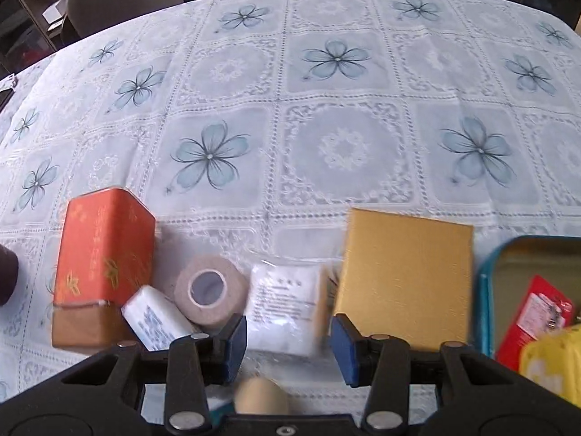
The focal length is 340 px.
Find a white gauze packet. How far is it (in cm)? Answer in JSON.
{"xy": [284, 310], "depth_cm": 21.1}
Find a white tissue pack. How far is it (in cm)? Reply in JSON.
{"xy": [154, 319], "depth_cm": 19.6}
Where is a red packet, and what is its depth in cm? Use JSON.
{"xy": [536, 319], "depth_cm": 20.2}
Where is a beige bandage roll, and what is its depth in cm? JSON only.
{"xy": [212, 292], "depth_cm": 22.9}
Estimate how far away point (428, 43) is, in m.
0.335
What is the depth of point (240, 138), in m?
0.310
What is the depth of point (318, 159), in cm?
28.7
